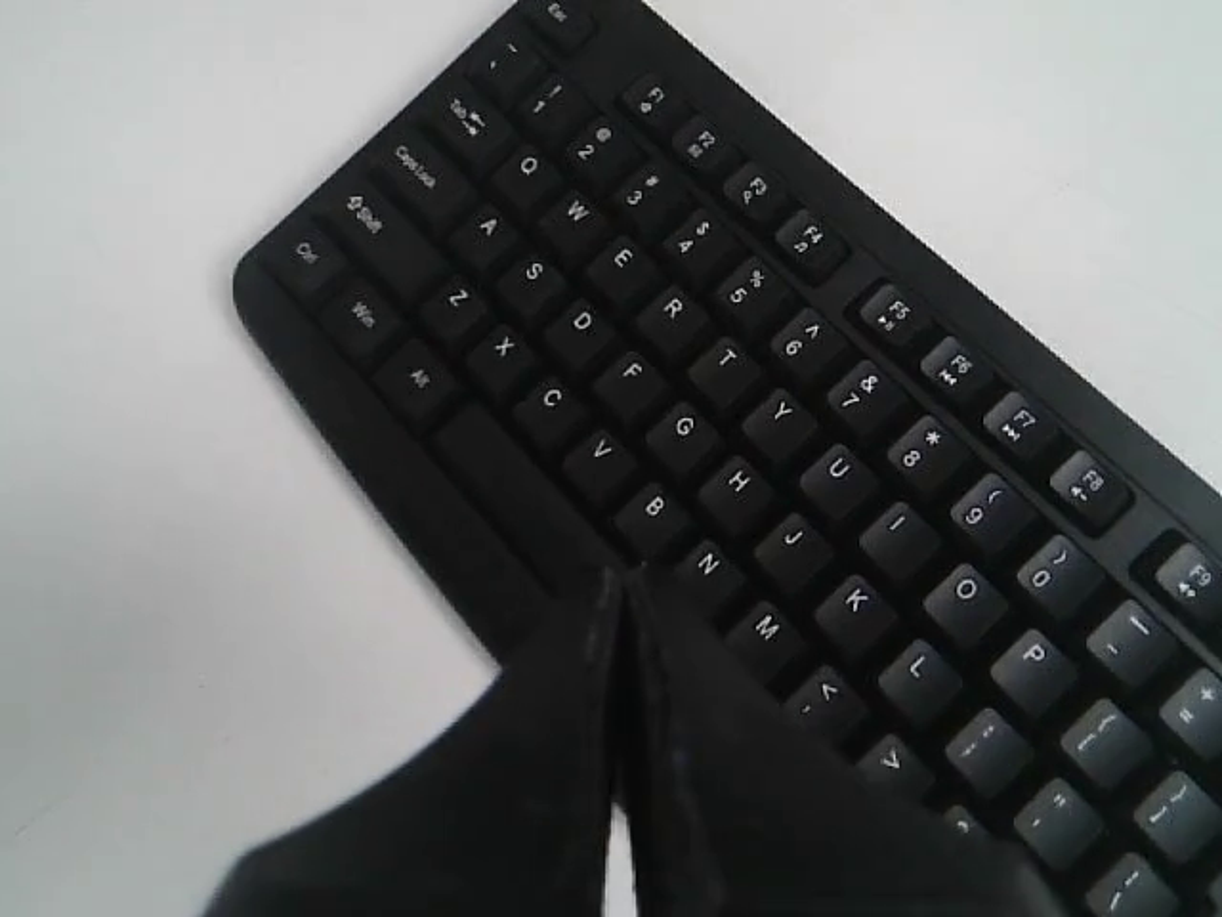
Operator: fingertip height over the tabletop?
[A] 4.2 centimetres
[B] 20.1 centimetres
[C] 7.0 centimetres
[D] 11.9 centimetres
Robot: [D] 11.9 centimetres
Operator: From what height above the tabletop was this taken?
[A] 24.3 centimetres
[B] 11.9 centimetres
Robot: [A] 24.3 centimetres
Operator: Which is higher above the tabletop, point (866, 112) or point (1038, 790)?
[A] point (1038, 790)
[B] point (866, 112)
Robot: [A] point (1038, 790)
